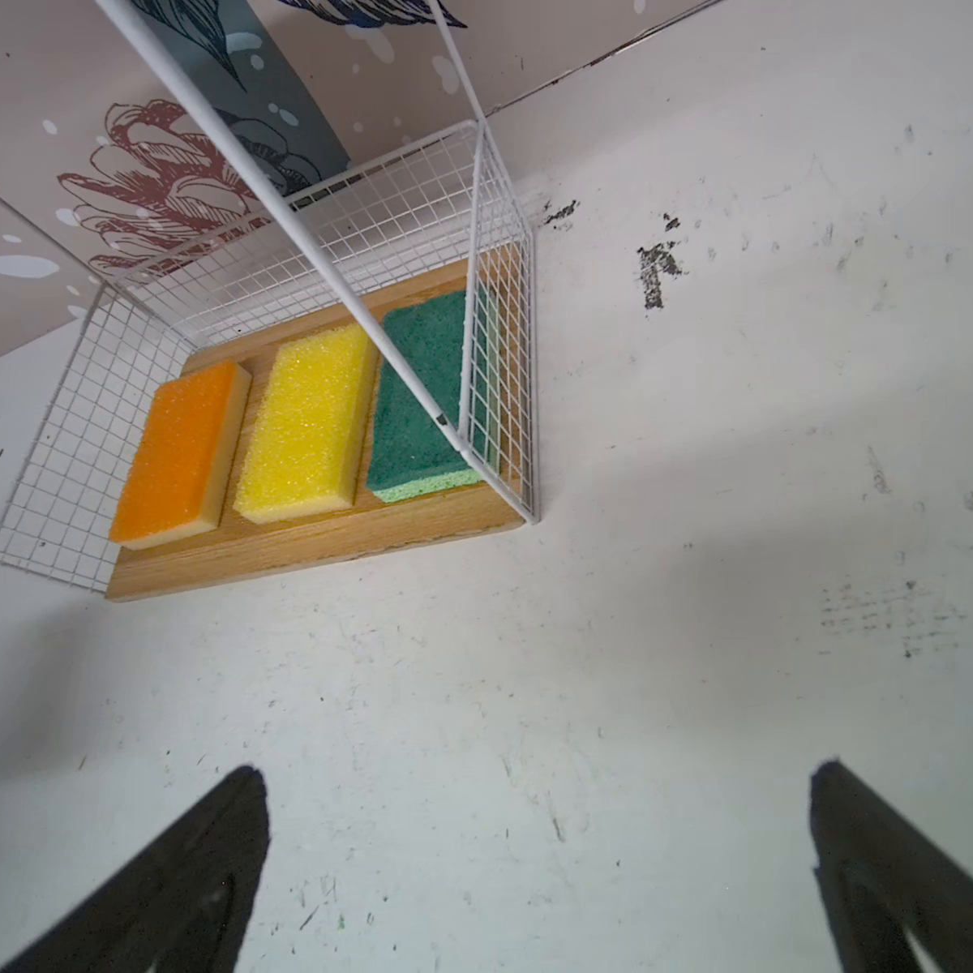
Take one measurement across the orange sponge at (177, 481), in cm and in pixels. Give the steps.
Actual size ≈ 12.0 cm
Opposite edges: (159, 544), (211, 366)
Apparent size = √((211 - 159)² + (544 - 366)²) = 185 px
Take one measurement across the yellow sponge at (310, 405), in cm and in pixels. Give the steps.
Actual size ≈ 11.8 cm
Opposite edges: (291, 517), (323, 332)
Apparent size = √((323 - 291)² + (517 - 332)²) = 188 px
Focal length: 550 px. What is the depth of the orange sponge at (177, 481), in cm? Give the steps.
Depth = focal length × actual size / apparent size = 550 × 12.0 / 185 = 35.7 cm
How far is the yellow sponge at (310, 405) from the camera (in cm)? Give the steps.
Depth = focal length × actual size / apparent size = 550 × 11.8 / 188 = 34.5 cm
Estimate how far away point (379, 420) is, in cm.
30.3
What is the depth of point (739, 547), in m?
0.240
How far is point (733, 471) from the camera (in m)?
0.256
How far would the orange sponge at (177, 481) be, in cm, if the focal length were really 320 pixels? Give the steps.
Depth = focal length × actual size / apparent size = 320 × 12.0 / 185 = 20.8 cm
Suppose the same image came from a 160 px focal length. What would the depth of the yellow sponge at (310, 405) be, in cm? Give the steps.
Depth = focal length × actual size / apparent size = 160 × 11.8 / 188 = 10.0 cm
